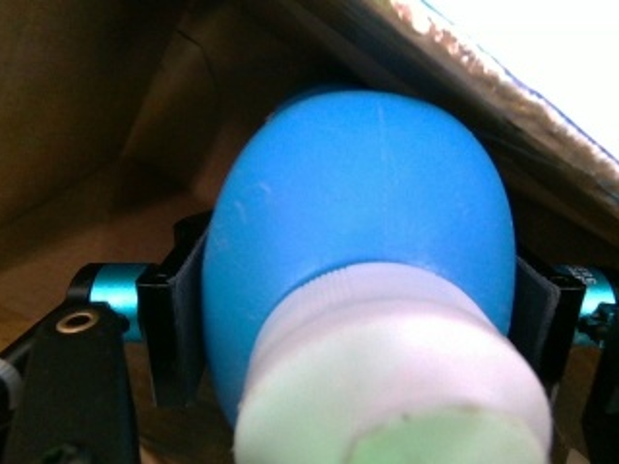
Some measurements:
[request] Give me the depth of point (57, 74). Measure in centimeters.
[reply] 10.7 cm
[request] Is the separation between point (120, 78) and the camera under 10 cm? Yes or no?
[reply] no
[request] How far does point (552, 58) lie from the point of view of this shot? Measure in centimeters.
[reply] 21.7 cm
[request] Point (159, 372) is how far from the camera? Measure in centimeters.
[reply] 8.0 cm
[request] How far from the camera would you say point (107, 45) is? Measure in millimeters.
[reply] 131 mm
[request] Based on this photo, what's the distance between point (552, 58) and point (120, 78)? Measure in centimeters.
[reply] 20.8 cm
